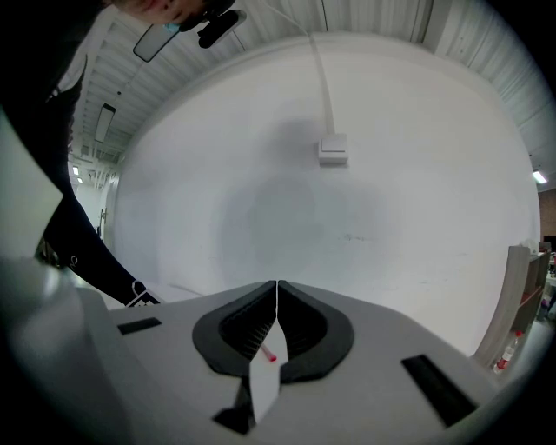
**Question:** How far is it from the spot at column 217, row 216 over to the spot at column 334, row 149?
(A) 39 in
(B) 19 in
**Answer:** B

**Question:** How far is it from the spot at column 288, row 175 over to the spot at column 365, row 174?
(A) 14 in
(B) 10 in
**Answer:** B

**Question:** How far is it from the spot at column 193, row 257 over to the spot at column 221, row 176?
(A) 32 in
(B) 16 in
(C) 8 in
**Answer:** B

**Question:** how about the spot at column 193, row 257, is it farther than 9.6 in from the camera
(A) No
(B) Yes
**Answer:** B

**Question:** Give the depth of the spot at column 365, row 174 relative to the camera.
(A) 14 in
(B) 24 in
**Answer:** A

